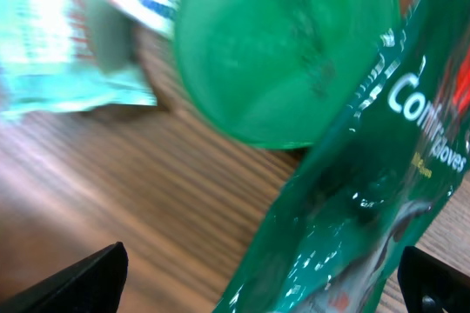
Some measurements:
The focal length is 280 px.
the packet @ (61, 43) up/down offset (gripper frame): Up: 2.6 in
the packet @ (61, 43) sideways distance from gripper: Left: 3.7 in
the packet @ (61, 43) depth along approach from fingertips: 2.6 in
